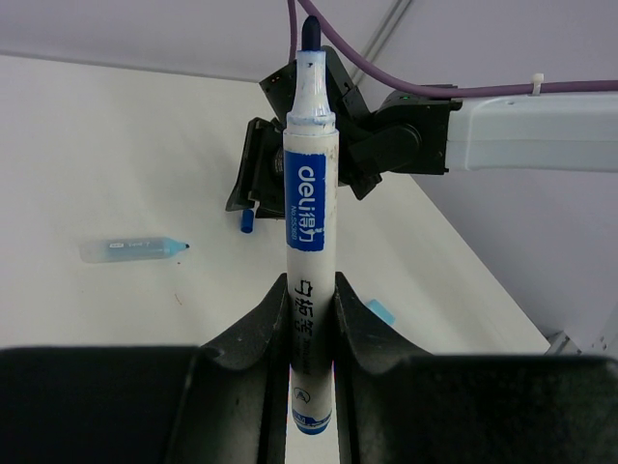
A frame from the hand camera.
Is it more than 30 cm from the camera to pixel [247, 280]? Yes.
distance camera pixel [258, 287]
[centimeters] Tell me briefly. 44.9 cm from the camera.
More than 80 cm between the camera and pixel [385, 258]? No.
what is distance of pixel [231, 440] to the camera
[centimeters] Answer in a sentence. The camera is 5.2 cm from pixel [231, 440].
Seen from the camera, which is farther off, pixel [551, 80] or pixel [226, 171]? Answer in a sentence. Pixel [551, 80] is further away.
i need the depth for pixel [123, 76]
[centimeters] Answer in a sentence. I'd say 57.3 cm.
